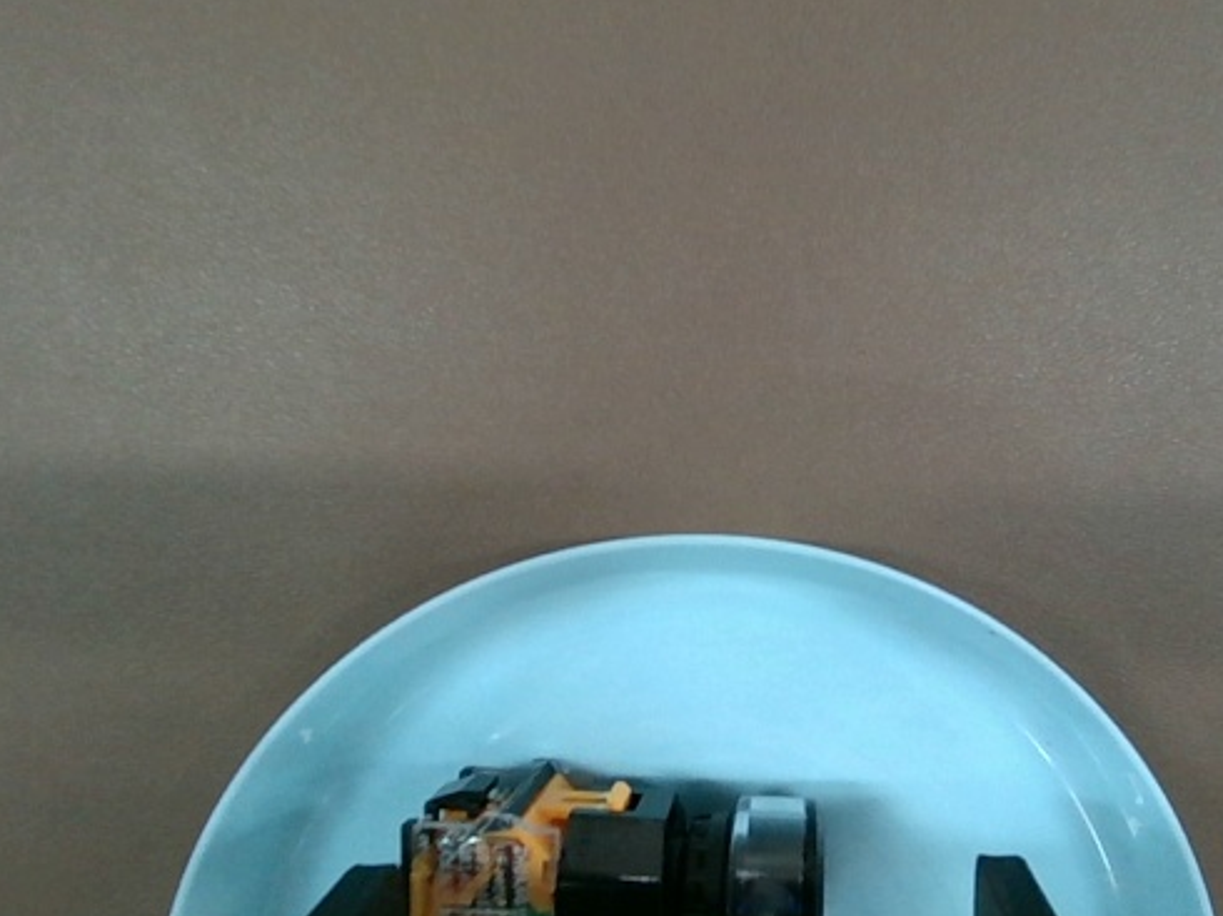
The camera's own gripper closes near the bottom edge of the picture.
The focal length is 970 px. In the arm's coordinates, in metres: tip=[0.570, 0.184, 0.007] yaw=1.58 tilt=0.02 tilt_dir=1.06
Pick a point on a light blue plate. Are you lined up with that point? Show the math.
Light blue plate: pixel (697, 630)
Where the gripper would land: (695, 880)
Error right in the image: about 0.001 m
Error up in the image: about 0.041 m
Image right, in the arm's axes = (cos(yaw), sin(yaw)) = (cos(1.58), sin(1.58)) = (-0.009, 1.000)
Image up, in the arm's axes = (-sin(yaw), cos(yaw)) = (-1.000, -0.009)
Move = error right * image right + error up * image up = 0.001 * (-0.009, 1.000) + 0.041 * (-1.000, -0.009) = (-0.041, 0.001) m
Goal = tip + move = (0.570, 0.184) + (-0.041, 0.001) = (0.529, 0.185) m
Length of the move = sqrt((-0.041)^2 + 0.001^2) = 0.041 m
Lined up (within 0.02 m)? 0.041 >= 0.02, so no
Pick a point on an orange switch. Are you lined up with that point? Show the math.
Orange switch: pixel (602, 904)
Where the gripper would land: (695, 880)
Error right in the image: about -0.012 m
Error up in the image: about 0.006 m (measured parallel to the ground, though from here the point appears below the landing spot)
Image right, in the arm's axes = (cos(yaw), sin(yaw)) = (cos(1.58), sin(1.58)) = (-0.009, 1.000)
Image up, in the arm's axes = (-sin(yaw), cos(yaw)) = (-1.000, -0.009)
Move = error right * image right + error up * image up = -0.012 * (-0.009, 1.000) + 0.006 * (-1.000, -0.009) = (-0.006, -0.012) m
Goal = tip + move = (0.570, 0.184) + (-0.006, -0.012) = (0.564, 0.172) m
Length of the move = sqrt((-0.006)^2 + (-0.012)^2) = 0.013 m
Lined up (within 0.02 m)? 0.013 < 0.02, so yes
